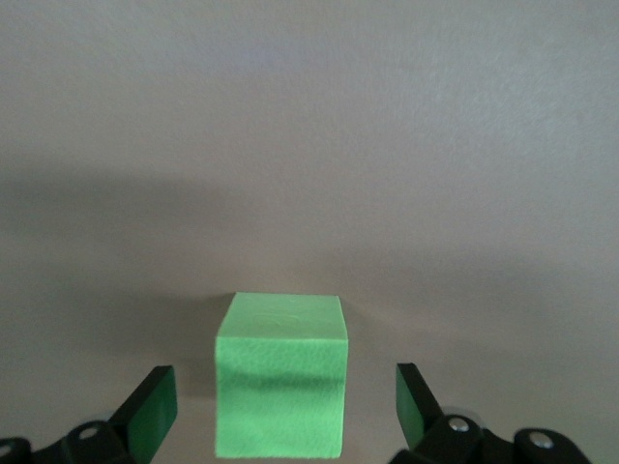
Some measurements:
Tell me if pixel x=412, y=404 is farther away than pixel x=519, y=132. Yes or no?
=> no
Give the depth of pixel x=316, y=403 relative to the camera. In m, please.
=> 0.159 m
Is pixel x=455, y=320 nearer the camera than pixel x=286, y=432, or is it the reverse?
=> pixel x=286, y=432
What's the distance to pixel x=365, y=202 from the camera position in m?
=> 0.208 m
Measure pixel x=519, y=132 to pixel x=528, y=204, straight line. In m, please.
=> 0.041 m
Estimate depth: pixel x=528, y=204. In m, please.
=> 0.213 m
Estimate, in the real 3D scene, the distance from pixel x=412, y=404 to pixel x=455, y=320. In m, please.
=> 0.118 m
